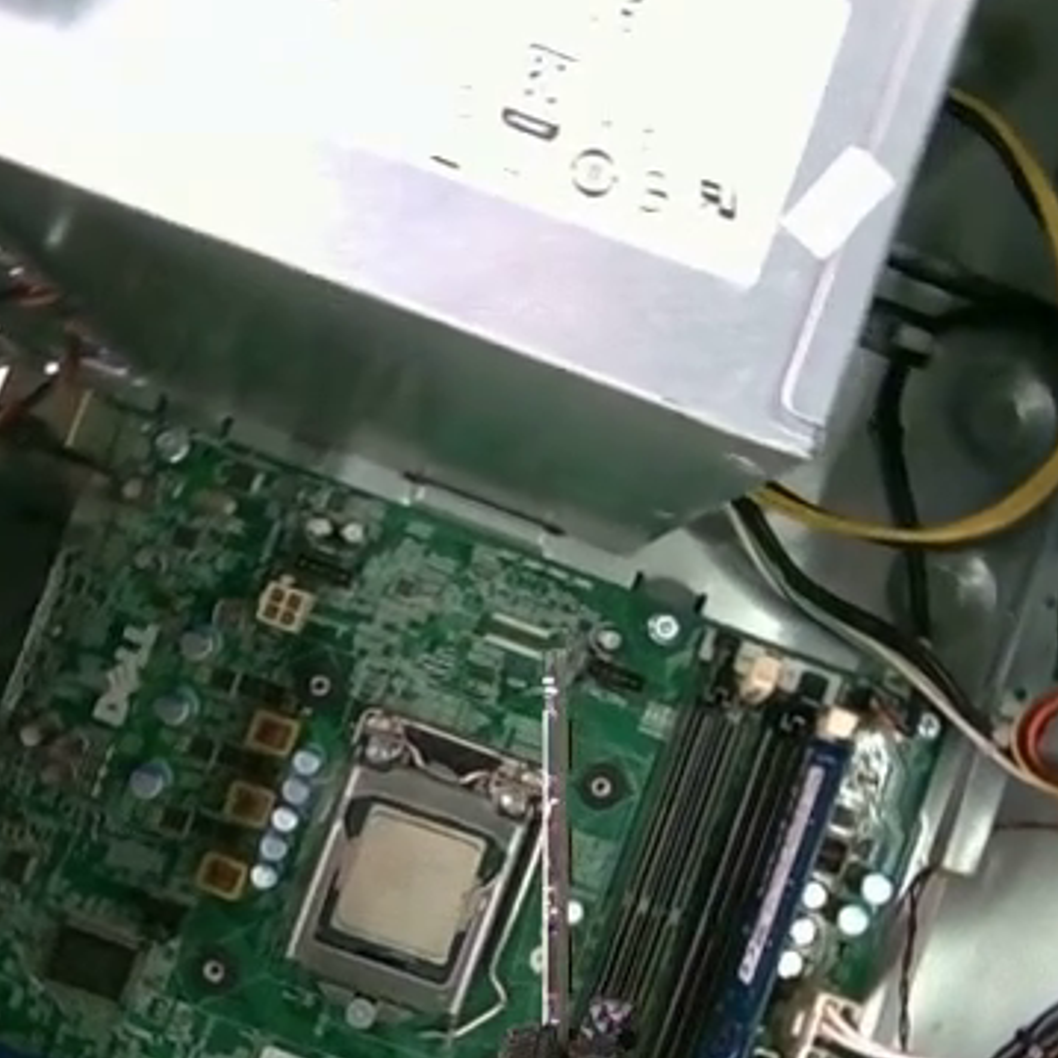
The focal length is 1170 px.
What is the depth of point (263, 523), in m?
0.294
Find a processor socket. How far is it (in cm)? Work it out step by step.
Location: (431, 826)
Edge pixels: (379, 998), (461, 739)
Apparent size = √((461 - 379)² + (998 - 739)²) = 272 px
True size ≈ 6.6 cm
Distance = focal length · true size / apparent size = 1170 · 6.6 / 272 = 28.4 cm
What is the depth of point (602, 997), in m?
0.288
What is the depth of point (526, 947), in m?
0.294
